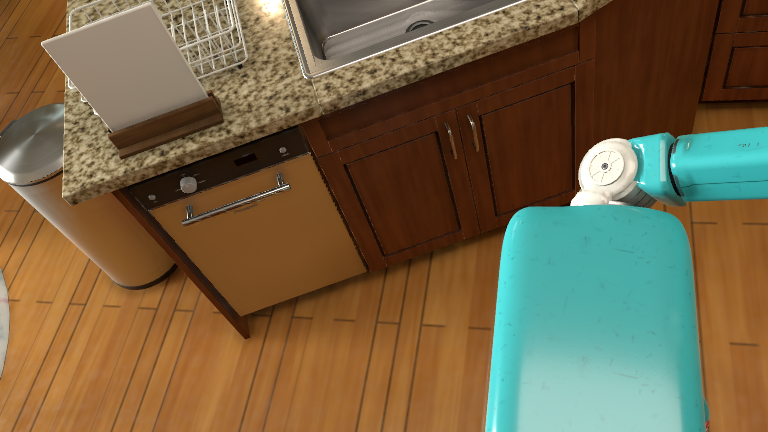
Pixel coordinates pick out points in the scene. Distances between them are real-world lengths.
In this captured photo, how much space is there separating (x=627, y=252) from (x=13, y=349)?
238.9 centimetres

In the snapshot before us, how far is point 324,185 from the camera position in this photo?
1.905 m

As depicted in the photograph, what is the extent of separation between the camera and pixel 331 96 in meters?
1.619

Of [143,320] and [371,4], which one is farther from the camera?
[143,320]

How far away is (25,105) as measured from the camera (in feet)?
11.053

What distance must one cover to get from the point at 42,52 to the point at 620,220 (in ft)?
11.353

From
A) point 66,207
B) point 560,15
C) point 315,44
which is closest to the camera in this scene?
point 560,15

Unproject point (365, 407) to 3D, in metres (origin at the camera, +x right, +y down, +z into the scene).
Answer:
(-0.056, 0.583, 2.140)

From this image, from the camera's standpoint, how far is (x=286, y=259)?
2.119 meters

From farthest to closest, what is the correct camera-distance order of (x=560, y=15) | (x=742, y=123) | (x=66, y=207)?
(x=742, y=123) > (x=66, y=207) > (x=560, y=15)

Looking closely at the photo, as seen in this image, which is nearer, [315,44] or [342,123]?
[342,123]

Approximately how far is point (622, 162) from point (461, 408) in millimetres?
1272

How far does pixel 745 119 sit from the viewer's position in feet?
7.936

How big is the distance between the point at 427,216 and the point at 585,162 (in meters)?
1.120

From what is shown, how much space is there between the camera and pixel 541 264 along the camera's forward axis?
3.017ft

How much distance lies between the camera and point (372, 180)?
193.5cm

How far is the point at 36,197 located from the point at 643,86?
6.024ft

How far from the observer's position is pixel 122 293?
2.596 meters

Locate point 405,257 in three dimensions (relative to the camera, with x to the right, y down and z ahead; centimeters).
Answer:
(6.9, 13.4, 226.8)

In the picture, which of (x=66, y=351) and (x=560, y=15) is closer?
(x=560, y=15)

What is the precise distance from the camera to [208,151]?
163.8 cm

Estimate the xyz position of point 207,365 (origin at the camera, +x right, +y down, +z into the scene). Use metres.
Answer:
(-0.589, 0.499, 2.345)

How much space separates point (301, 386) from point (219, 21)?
114.6 cm
